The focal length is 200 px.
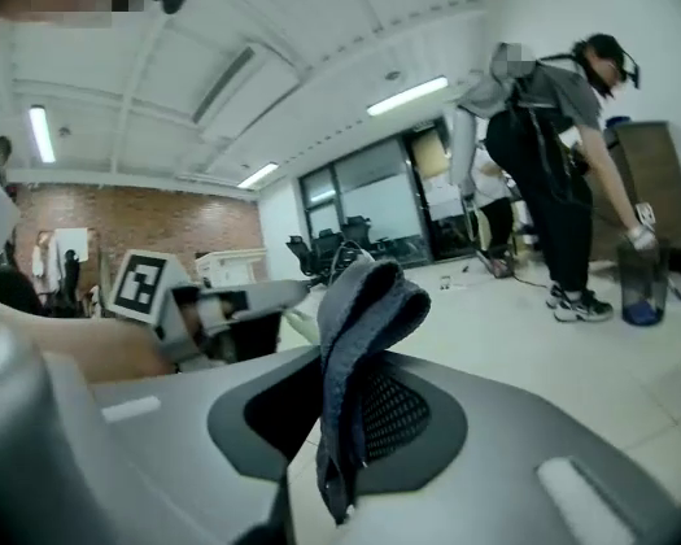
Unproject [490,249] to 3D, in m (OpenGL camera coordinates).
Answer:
(1.258, 0.167, -1.387)

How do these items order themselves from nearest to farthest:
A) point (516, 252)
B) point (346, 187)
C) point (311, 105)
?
point (516, 252) → point (311, 105) → point (346, 187)

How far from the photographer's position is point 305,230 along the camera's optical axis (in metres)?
4.307

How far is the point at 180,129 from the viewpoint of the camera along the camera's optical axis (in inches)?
76.93

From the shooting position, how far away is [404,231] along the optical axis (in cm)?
339.8

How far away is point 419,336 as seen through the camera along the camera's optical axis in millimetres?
845

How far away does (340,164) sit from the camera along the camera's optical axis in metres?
3.836

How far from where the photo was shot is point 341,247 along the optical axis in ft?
6.720

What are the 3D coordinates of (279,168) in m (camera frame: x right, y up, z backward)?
(-1.396, 2.340, -3.959)

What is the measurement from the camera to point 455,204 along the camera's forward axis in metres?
2.837

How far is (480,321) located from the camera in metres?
0.797

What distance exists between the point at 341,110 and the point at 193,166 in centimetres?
293.6

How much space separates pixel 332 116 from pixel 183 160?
9.117 ft

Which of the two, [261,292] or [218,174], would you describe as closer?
[261,292]

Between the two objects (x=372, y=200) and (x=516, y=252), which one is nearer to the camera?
(x=516, y=252)

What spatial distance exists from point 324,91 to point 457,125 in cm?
259.4

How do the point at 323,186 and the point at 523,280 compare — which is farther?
the point at 323,186

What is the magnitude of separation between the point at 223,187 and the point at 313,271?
3.026 m

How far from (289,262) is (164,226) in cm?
265.3

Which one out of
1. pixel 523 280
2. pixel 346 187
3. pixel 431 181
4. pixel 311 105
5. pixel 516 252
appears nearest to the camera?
pixel 523 280

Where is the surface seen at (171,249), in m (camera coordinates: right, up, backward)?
(-3.058, 0.347, -2.914)

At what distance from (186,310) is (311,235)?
4406 millimetres

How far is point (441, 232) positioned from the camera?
10.049ft
